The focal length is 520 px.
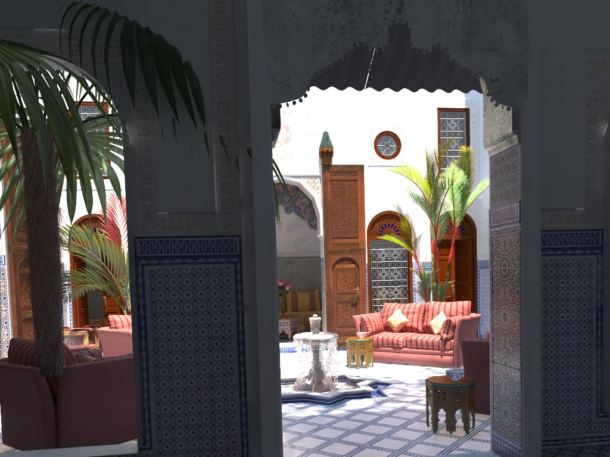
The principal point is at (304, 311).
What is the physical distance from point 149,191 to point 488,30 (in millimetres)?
1608

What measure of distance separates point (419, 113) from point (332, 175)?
5.00 feet

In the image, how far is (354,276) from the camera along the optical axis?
7.15 metres

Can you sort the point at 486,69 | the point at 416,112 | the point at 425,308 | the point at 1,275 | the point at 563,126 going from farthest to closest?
the point at 416,112, the point at 425,308, the point at 1,275, the point at 563,126, the point at 486,69

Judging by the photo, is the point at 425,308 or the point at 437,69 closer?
the point at 437,69

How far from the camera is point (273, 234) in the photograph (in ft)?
6.95

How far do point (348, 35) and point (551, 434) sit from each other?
6.97 ft

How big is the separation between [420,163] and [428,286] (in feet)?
6.08

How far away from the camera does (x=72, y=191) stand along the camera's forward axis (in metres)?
2.08

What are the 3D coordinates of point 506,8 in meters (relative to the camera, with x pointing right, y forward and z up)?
(0.85, 2.21, 1.29)

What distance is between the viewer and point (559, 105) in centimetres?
256

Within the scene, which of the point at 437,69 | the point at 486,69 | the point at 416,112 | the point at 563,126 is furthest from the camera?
the point at 416,112

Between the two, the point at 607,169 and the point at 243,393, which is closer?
the point at 243,393

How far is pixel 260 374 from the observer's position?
2146mm

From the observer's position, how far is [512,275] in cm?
237

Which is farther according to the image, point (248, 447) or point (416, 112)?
point (416, 112)

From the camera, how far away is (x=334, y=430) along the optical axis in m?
3.39

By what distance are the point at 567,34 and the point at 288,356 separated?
482 cm

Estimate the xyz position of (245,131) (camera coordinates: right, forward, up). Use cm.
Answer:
(-27, 238, 82)

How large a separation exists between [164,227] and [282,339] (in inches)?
227

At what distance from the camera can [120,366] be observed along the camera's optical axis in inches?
122

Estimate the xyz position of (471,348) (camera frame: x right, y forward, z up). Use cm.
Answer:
(113, 355, -26)

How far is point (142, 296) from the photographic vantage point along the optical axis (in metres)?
2.34
